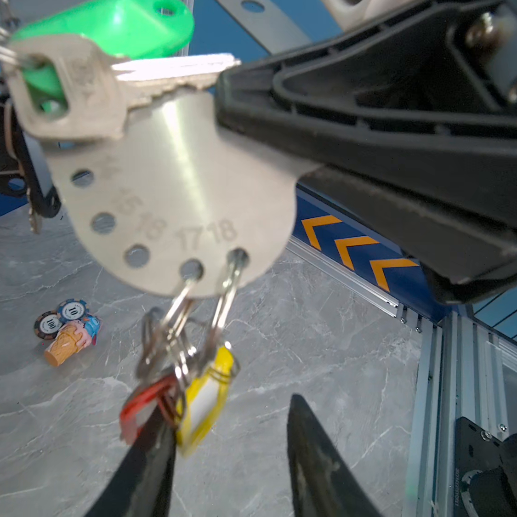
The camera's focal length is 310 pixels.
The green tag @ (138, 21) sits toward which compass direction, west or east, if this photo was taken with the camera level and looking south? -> east
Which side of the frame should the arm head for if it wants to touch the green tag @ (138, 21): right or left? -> left
